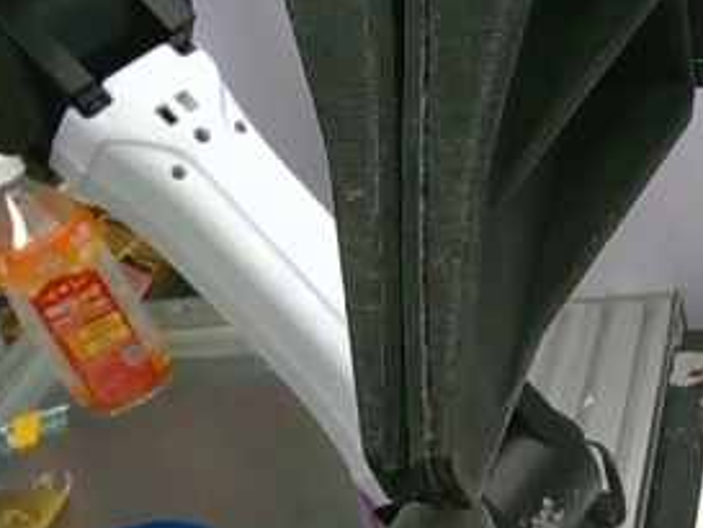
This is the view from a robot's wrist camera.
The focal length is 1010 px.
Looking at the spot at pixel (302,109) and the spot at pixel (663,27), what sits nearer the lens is the spot at pixel (663,27).
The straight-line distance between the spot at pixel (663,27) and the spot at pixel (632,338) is 540 millimetres.
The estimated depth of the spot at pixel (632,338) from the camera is 663 millimetres.
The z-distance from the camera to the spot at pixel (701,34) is 153 millimetres.
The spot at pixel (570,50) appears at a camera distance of 135 millimetres.
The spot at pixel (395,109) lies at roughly 119 millimetres from the camera.
